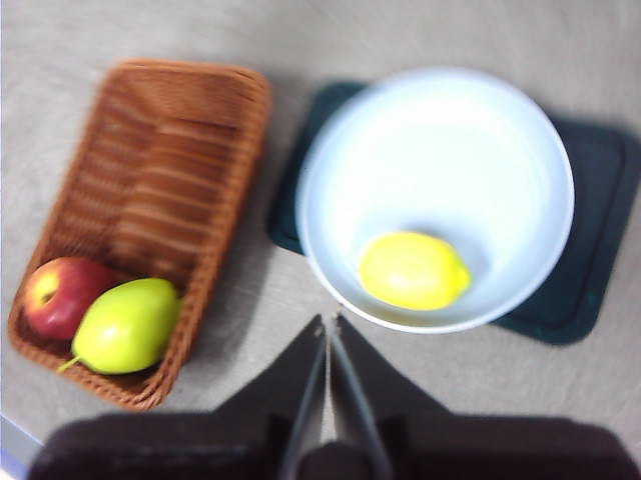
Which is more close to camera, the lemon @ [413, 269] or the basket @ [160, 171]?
The lemon
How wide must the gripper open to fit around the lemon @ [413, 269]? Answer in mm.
Roughly 53 millimetres
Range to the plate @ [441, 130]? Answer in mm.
Roughly 359 millimetres
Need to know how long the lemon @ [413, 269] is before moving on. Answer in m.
Roughly 0.074 metres
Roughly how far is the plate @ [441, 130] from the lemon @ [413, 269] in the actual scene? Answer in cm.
Roughly 12.9 centimetres
